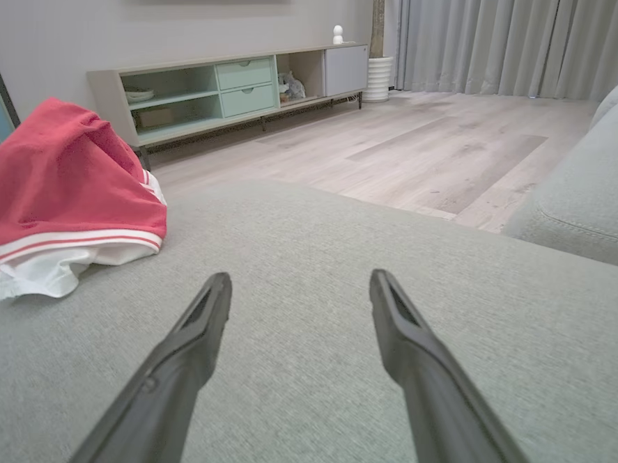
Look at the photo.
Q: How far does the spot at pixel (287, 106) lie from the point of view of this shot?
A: I'd estimate 95.1 in.
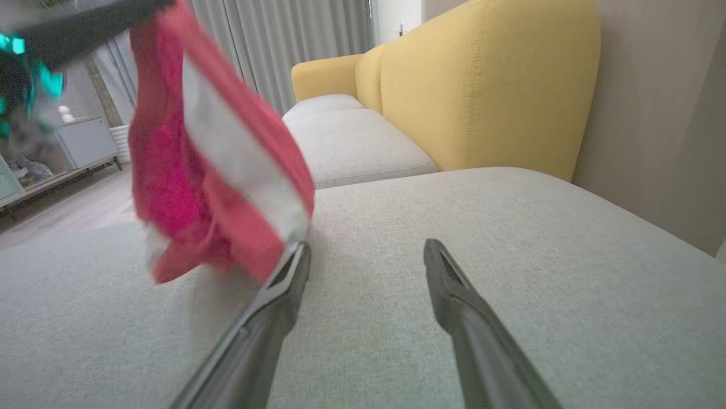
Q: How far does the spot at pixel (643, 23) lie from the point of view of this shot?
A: I'd estimate 19.1 in.
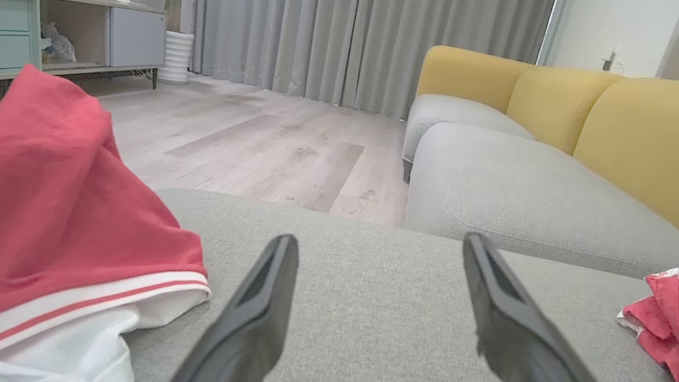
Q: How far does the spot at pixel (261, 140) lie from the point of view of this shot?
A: I'd estimate 86.8 in.
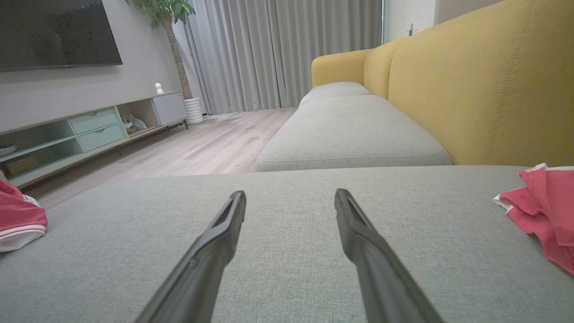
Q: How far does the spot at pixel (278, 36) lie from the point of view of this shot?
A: I'd estimate 128.5 in.
